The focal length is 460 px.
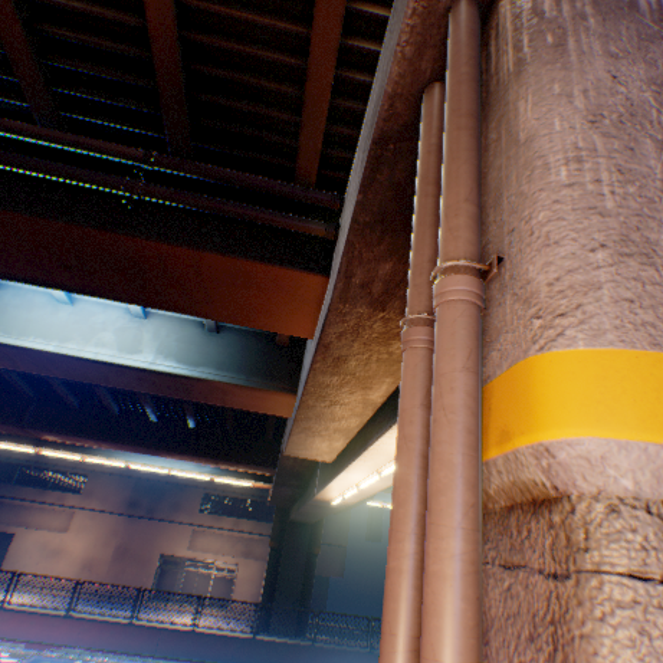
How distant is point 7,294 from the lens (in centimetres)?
1127

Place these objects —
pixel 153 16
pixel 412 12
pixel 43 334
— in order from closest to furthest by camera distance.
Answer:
1. pixel 412 12
2. pixel 153 16
3. pixel 43 334

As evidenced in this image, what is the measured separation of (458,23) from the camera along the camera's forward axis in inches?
117

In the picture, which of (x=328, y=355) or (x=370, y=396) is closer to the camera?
(x=328, y=355)

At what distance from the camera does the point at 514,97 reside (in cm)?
237

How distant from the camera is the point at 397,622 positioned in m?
1.94

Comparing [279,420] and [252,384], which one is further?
[279,420]

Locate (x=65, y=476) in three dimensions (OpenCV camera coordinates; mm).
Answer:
(-22759, 12487, 40095)

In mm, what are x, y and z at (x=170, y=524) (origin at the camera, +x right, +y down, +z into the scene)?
(-13394, 16126, 38728)

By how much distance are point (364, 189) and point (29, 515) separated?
4469 centimetres

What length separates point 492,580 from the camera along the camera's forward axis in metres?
1.86

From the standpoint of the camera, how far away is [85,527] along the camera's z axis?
3778 centimetres

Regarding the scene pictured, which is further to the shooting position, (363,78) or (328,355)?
(328,355)

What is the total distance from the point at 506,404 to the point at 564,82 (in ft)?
5.31

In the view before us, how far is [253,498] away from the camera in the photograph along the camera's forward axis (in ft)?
133

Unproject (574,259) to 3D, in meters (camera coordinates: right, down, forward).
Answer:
(0.95, -0.28, 1.76)

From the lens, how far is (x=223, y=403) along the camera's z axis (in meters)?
12.8

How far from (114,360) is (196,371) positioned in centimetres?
189

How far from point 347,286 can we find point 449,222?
9.55ft

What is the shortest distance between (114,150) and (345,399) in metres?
5.28

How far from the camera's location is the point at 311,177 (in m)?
6.53

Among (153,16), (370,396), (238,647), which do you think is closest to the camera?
(153,16)

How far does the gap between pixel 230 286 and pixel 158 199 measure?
61.6 inches
